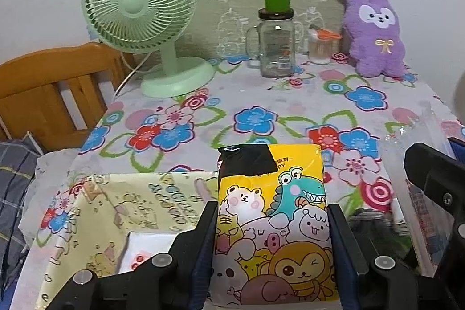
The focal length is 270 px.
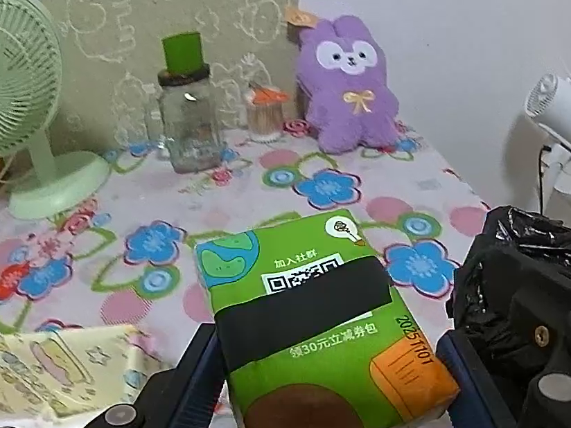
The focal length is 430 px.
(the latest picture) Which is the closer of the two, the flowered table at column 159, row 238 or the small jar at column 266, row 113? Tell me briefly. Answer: Closer: the flowered table
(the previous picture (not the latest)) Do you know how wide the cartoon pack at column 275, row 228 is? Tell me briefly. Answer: Approximately 4.4 cm.
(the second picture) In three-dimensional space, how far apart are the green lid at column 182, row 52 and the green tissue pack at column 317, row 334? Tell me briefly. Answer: Just about 49.4 cm.
